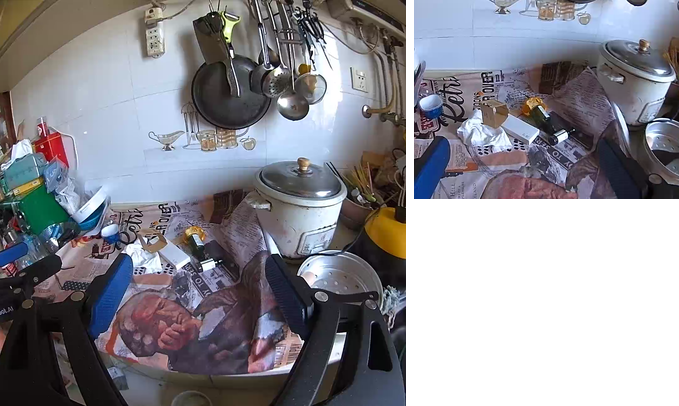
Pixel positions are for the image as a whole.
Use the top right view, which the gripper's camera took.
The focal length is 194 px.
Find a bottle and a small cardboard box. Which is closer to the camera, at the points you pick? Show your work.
Bottle: pixel (541, 118), depth ≈ 51.7 cm
Small cardboard box: pixel (494, 114), depth ≈ 44.6 cm
Depths: 44.6 < 51.7
Closer: small cardboard box
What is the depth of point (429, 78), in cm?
66.6
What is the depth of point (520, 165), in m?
0.417
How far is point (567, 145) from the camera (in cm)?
48.0
